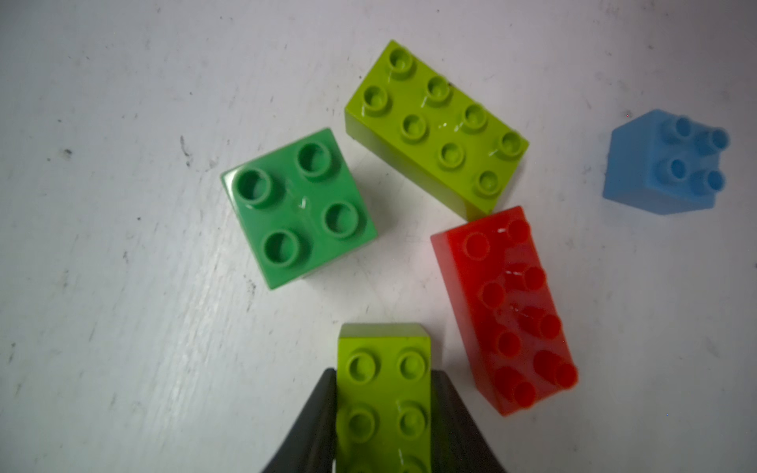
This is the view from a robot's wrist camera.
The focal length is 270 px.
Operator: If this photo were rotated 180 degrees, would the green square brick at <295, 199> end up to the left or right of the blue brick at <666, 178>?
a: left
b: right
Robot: b
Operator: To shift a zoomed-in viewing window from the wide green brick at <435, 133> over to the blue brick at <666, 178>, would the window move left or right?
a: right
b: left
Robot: a
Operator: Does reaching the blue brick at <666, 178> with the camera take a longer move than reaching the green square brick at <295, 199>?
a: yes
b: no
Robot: a
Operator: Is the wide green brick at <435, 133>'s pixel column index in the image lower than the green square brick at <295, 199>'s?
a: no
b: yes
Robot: a
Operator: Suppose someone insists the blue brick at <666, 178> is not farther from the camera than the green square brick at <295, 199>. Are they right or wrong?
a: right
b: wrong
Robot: b
